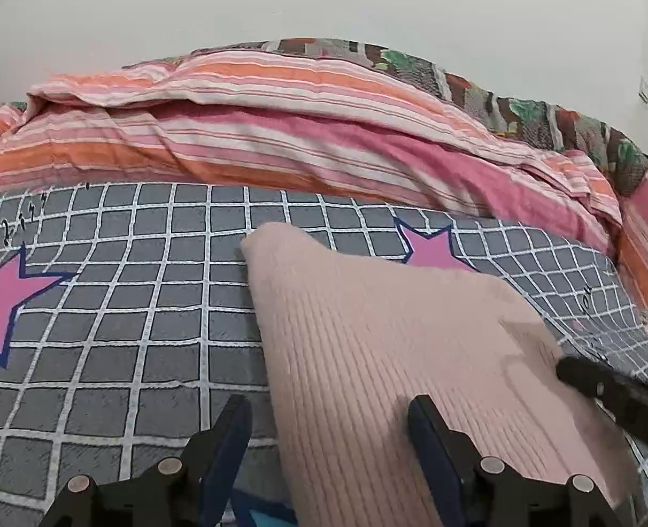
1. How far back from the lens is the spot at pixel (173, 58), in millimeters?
Somewhere near 437 millimeters.
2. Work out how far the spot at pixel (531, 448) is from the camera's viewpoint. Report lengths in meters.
About 0.105 meters from the camera.
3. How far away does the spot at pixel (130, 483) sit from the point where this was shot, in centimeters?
Roughly 5.9 centimeters.
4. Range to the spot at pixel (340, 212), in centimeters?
It's about 37.3 centimeters away.
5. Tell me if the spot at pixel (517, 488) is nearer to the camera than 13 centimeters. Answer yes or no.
yes
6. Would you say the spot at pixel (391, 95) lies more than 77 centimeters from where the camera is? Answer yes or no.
no
